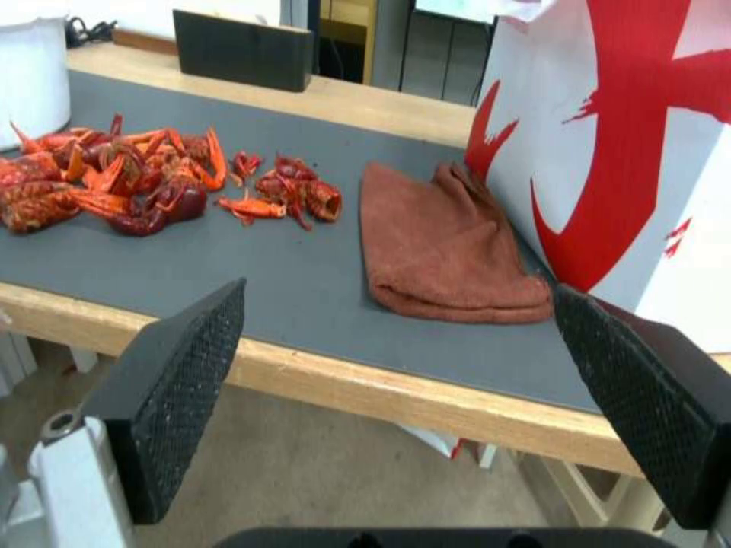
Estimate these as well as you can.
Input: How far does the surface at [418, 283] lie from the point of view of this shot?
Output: Maybe 27.5 cm.
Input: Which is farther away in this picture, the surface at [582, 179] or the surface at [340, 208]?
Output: The more distant is the surface at [340, 208].
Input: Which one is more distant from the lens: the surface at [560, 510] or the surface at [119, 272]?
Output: The surface at [560, 510] is deeper.
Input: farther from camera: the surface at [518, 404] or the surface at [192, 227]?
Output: The surface at [192, 227] is deeper.
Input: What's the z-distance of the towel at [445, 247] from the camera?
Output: About 30.9 cm from the camera.
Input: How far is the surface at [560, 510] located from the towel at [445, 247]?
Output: Approximately 104.8 cm.
